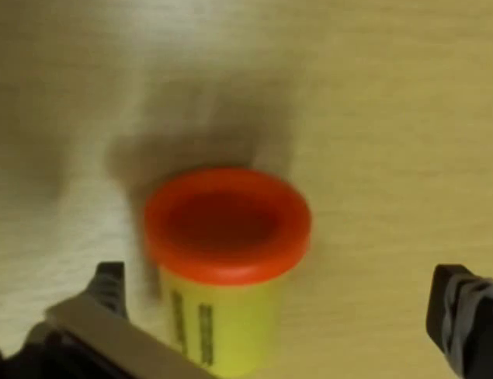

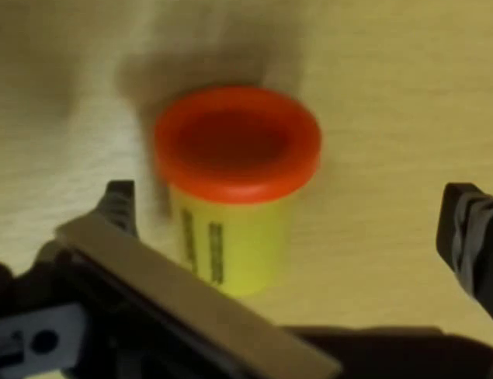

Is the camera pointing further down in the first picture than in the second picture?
No.
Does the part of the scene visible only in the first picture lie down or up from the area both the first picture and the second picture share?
Up.
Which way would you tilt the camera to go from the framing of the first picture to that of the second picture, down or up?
Down.
